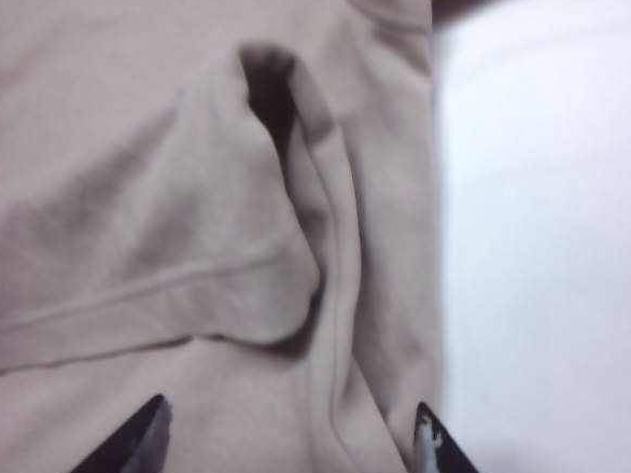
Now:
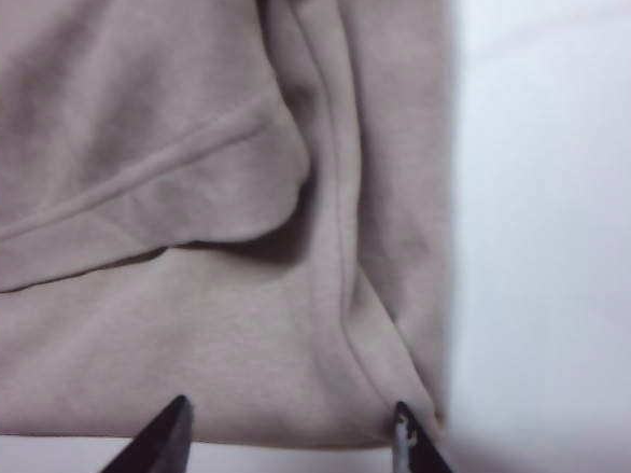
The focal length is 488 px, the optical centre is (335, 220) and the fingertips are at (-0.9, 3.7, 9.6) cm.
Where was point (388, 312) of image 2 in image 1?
[379, 408]
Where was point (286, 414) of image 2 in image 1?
out of view
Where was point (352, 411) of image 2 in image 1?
out of view
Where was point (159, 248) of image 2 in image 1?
[187, 337]
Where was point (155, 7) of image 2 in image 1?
[201, 158]
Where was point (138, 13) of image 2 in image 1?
[186, 160]
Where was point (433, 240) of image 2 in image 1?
[426, 345]
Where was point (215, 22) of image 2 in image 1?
[248, 180]
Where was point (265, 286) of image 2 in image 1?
[275, 376]
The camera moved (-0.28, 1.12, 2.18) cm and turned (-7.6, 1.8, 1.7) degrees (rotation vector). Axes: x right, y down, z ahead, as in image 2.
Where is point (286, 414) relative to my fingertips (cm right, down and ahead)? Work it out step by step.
In image 1: out of view, so can't triangulate
Depth ≈ 11.7 cm
Right of the camera = (x - centre x) × depth / focal length = (286 - 335) × 11.7 / 488 = -1.2 cm
Down from the camera = (y - centre y) × depth / focal length = (414 - 220) × 11.7 / 488 = 4.7 cm
From the fingertips = (right, down, depth) - fingertips = (-1.2, 4.7, 11.7) - (-0.9, 3.7, 9.6) = (-0.3, 1.0, 2.1) cm
Between the fingers? no
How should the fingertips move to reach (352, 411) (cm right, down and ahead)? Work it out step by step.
In image 1: out of view, so can't triangulate
Depth ≈ 10.9 cm
Right of the camera = (x - centre x) × depth / focal length = (352 - 335) × 10.9 / 488 = 0.4 cm
Down from the camera = (y - centre y) × depth / focal length = (411 - 220) × 10.9 / 488 = 4.3 cm
From the fingertips = (right, down, depth) - fingertips = (0.4, 4.3, 10.9) - (-0.9, 3.7, 9.6) = (1.3, 0.6, 1.3) cm
Between the fingers? maybe
